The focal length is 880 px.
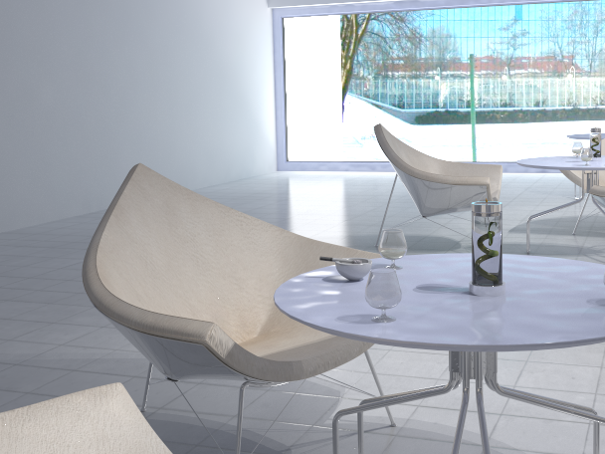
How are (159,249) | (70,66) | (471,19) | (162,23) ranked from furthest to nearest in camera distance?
(471,19)
(162,23)
(70,66)
(159,249)

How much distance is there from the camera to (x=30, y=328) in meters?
3.77

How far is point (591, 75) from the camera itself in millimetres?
10997

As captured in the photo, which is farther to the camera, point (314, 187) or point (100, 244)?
point (314, 187)

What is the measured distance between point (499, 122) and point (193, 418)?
31.3 feet

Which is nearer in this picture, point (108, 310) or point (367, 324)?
point (367, 324)

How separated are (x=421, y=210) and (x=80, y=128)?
3412 mm

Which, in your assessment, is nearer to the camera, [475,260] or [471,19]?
[475,260]

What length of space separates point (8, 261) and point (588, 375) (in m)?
3.65

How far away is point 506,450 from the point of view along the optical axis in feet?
7.68

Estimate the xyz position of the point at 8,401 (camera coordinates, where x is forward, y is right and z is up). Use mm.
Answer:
(2865, -933, -553)

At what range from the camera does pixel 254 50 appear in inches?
406

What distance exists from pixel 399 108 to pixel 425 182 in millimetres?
7267

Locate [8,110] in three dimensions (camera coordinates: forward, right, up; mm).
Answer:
(6521, -2156, 860)

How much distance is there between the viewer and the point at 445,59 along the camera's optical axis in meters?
11.7

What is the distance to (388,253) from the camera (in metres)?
2.05

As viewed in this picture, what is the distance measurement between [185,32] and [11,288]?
4.83 meters

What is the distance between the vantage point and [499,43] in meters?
11.4

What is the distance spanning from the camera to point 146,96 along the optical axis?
822 centimetres

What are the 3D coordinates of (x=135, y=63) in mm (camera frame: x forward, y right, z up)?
(8035, -1516, 1492)

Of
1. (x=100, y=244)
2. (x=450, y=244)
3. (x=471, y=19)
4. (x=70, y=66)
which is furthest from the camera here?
(x=471, y=19)

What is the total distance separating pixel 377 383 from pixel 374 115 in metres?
9.90

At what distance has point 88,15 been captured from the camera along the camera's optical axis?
735 cm
